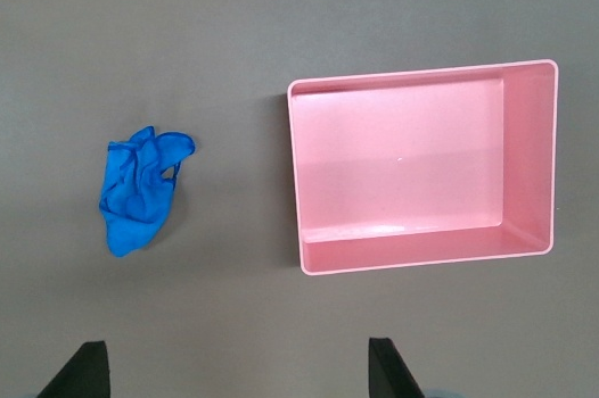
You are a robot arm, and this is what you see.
> If the crumpled blue rag were pushed a little toward the right edge of the frame, would it get farther from the centre?
no
> Would the crumpled blue rag sit on the right once the photo is rotated through 180 degrees?
yes
